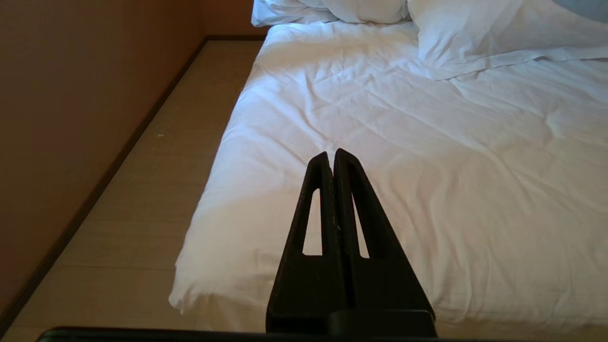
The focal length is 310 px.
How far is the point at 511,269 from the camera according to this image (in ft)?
1.39

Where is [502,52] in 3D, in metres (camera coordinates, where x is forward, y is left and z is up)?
(0.831, -0.548, 0.334)

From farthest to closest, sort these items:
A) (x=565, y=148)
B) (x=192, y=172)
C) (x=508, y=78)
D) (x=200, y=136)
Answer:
(x=200, y=136) → (x=192, y=172) → (x=508, y=78) → (x=565, y=148)

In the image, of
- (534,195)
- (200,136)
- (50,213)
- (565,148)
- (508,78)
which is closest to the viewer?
(534,195)

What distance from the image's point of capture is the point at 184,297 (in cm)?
45.4

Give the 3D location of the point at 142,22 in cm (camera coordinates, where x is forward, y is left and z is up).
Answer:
(162.5, 86.5, 81.6)

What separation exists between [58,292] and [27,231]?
0.774 ft

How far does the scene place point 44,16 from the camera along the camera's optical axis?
41.92 inches

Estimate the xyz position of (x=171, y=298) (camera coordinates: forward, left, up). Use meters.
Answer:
(0.478, 0.209, -0.197)

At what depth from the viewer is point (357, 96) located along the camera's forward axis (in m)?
0.73

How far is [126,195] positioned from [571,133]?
1505 mm

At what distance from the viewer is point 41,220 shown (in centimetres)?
107.5

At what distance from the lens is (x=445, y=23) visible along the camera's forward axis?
822mm

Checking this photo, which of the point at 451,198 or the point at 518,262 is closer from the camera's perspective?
the point at 518,262

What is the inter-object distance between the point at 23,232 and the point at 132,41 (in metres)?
1.02

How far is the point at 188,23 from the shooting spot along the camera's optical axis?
2135 mm

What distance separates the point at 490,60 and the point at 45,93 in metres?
1.46

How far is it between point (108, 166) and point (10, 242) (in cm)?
49.3

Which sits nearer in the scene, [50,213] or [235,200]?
[235,200]

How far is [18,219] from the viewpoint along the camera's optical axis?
3.274 ft

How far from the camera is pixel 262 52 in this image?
3.153 ft

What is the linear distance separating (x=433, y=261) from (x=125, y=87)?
1609 millimetres

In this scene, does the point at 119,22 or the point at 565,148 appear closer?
the point at 565,148
